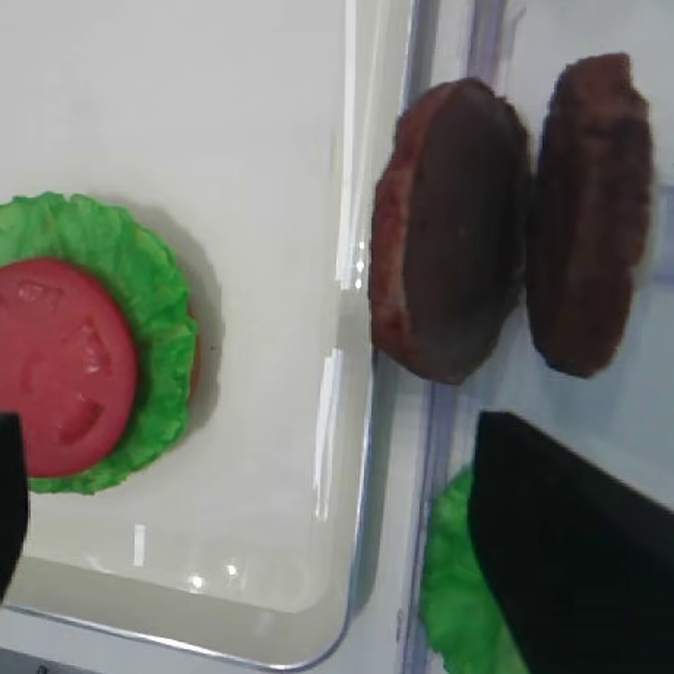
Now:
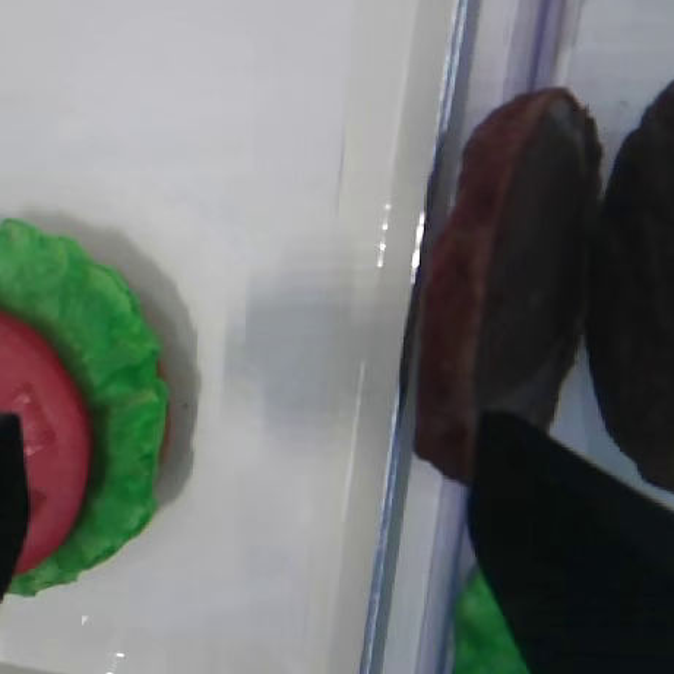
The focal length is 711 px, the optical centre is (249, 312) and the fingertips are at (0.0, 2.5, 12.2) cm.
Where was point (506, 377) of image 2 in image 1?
[441, 291]
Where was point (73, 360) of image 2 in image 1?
[124, 303]
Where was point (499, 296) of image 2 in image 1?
[423, 220]
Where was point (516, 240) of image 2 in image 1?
[437, 182]
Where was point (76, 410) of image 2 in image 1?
[126, 339]
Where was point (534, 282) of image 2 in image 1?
[462, 219]
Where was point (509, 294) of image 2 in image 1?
[433, 221]
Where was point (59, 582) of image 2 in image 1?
[112, 484]
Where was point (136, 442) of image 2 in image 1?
[172, 366]
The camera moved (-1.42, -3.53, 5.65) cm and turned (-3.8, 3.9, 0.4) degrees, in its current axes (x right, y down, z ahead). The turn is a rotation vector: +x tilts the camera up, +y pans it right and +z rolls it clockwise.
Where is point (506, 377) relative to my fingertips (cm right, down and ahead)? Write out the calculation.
In image 1: (441, 291)
Lens distortion: small
Without the rotation = (441, 291) rotated by (3.8, -3.9, -0.4) degrees = (390, 243)
Disparity in y = 243 − 377 = -134 px
Pixels from centre = 243 − 312 = -69 px
Depth = (focal length × move down − pixels from centre × move ahead) ÷ disparity = (711 × (-3.53) − (-69) × 5.65) ÷ (-134) = (-2509.83 − (-389.85)) ÷ (-134) = -2119.98 ÷ (-134) = 15.8 cm
Right of the camera = (x − centre x) × depth ÷ focal length = (506 − 249) × 15.8 ÷ 711 = 5.7 cm
Down from the camera = (y − centre y) × depth ÷ focal length = (377 − 312) × 15.8 ÷ 711 = 1.4 cm
Offset = (right, down, depth) − fingertips = (5.7, 1.4, 15.8) − (0.0, 2.5, 12.2) = (5.7, -1.1, 3.6) cm
If I closed now, would that point be between the fingertips? no
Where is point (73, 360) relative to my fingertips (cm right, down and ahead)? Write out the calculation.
In image 1: (124, 303)
Lens distortion: small
Without the rotation = (124, 303) rotated by (3.8, -3.9, -0.4) degrees = (73, 256)
Disparity in y = 256 − 360 = -104 px
Pixels from centre = 256 − 312 = -56 px
Depth = (focal length × move down − pixels from centre × move ahead) ÷ disparity = (711 × (-3.53) − (-56) × 5.65) ÷ (-104) = (-2509.83 − (-316.4)) ÷ (-104) = -2193.43 ÷ (-104) = 21.1 cm
Right of the camera = (x − centre x) × depth ÷ focal length = (73 − 249) × 21.1 ÷ 711 = -5.2 cm
Down from the camera = (y − centre y) × depth ÷ focal length = (360 − 312) × 21.1 ÷ 711 = 1.4 cm
Offset = (right, down, depth) − fingertips = (-5.2, 1.4, 21.1) − (0.0, 2.5, 12.2) = (-5.2, -1.1, 8.9) cm
If I closed now, would that point be between the fingertips? no
